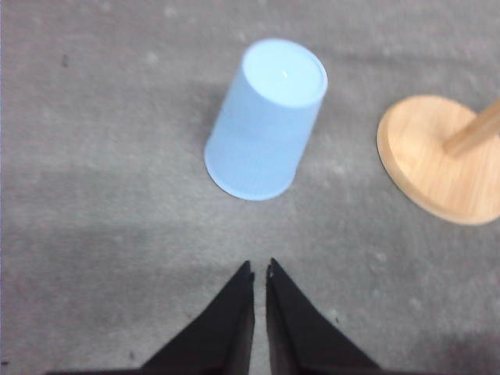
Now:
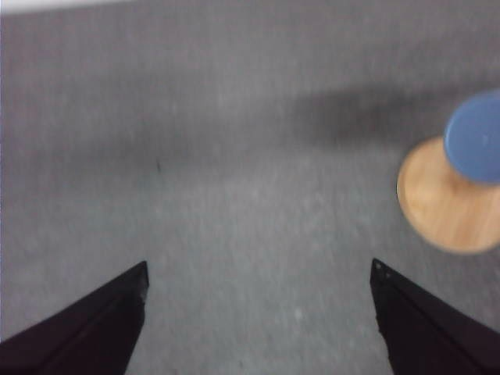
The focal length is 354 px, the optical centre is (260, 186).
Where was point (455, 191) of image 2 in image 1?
[446, 148]
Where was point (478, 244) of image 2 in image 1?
[478, 213]
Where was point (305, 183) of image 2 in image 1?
hidden
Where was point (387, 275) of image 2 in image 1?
on the gripper
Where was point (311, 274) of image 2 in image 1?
[261, 228]
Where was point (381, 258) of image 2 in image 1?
[358, 219]
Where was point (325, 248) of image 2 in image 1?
[283, 197]
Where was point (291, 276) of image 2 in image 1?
[232, 228]
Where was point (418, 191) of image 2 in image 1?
[403, 142]
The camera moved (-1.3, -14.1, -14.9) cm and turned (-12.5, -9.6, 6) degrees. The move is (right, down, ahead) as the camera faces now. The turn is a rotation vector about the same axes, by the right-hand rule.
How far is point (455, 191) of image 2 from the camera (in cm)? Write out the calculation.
Same point in image 1: (446, 148)
Lens distortion: small
Without the rotation = (446, 148) rotated by (12.5, 9.6, -6) degrees = (534, 30)
Parallax in y = 30 - 191 = -161 px
Pixels from centre = 30 - 186 = -156 px
Depth = (focal length · move down - pixels from centre · move ahead) / parallax = (354 · (-14.1) - (-156) · (-14.9)) / (-161) = (-4991.4 - 2324.4) / (-161) = -7315.8 / (-161) = 45.4 cm
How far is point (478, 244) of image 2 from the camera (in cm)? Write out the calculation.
Same point in image 1: (478, 213)
Lens distortion: small
Without the rotation = (478, 213) rotated by (12.5, 9.6, -6) degrees = (572, 104)
Parallax in y = 104 - 244 = -140 px
Pixels from centre = 104 - 186 = -82 px
Depth = (focal length · move down - pixels from centre · move ahead) / parallax = (354 · (-14.1) - (-82) · (-14.9)) / (-140) = (-4991.4 - 1221.8) / (-140) = -6213.2 / (-140) = 44.4 cm
